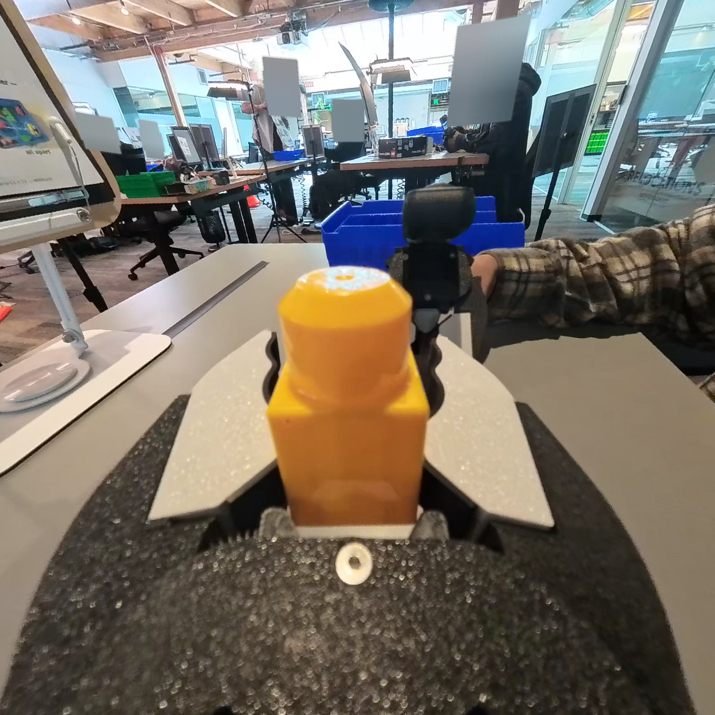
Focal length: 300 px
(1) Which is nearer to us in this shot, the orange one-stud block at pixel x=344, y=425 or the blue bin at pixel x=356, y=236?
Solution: The orange one-stud block.
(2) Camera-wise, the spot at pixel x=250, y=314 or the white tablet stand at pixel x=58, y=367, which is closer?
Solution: The white tablet stand at pixel x=58, y=367.
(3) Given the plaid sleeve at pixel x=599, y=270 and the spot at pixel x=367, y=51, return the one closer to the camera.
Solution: The plaid sleeve at pixel x=599, y=270.
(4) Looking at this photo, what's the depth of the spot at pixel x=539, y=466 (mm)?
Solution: 71 millimetres.
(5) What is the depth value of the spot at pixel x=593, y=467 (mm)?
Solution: 216 millimetres.
